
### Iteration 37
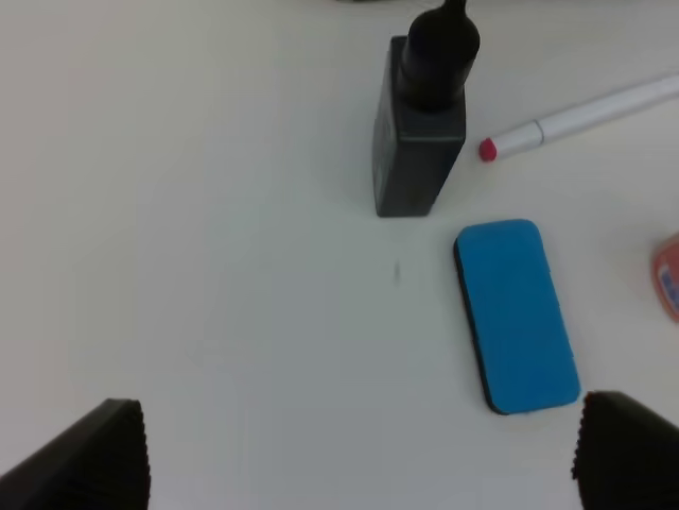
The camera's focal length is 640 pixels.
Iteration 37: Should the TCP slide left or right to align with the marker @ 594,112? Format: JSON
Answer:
{"estimate": "right"}

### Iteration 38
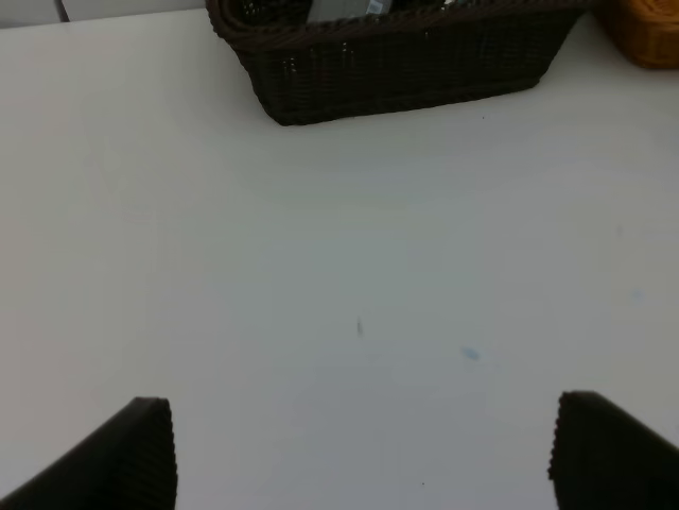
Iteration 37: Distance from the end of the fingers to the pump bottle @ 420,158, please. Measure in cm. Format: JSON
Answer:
{"estimate_cm": 22.0}

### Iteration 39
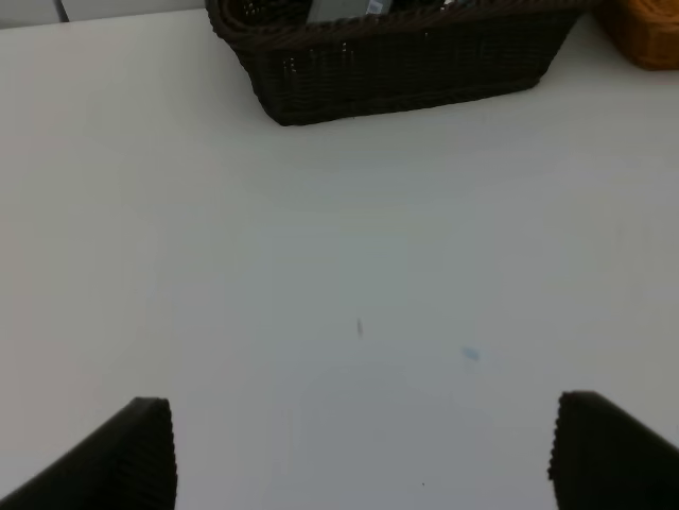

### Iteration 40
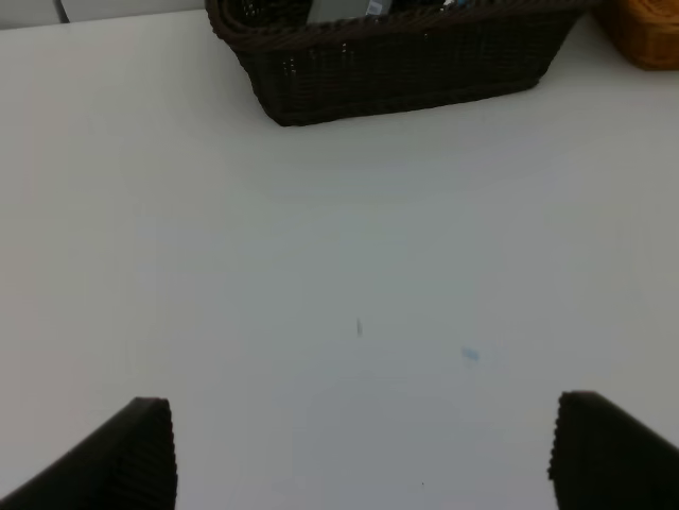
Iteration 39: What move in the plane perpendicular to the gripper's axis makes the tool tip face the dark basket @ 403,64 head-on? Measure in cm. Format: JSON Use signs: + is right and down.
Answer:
{"right_cm": 4.6, "down_cm": -1.6}
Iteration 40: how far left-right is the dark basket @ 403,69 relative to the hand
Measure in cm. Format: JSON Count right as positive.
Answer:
{"right_cm": 4.6}
